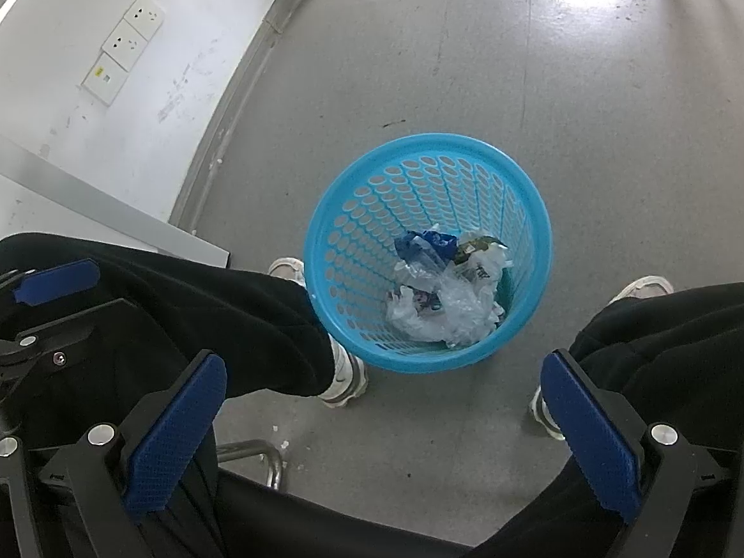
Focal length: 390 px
Find the distance between the blue basket at 455,183 and the camera. Use metres.
0.497 m
Edge to edge, how wide is the blue basket at 455,183? Use metres.
0.265 m
The collected trash at 447,278 and the blue basket at 455,183: distance? Use metres.
0.132 m
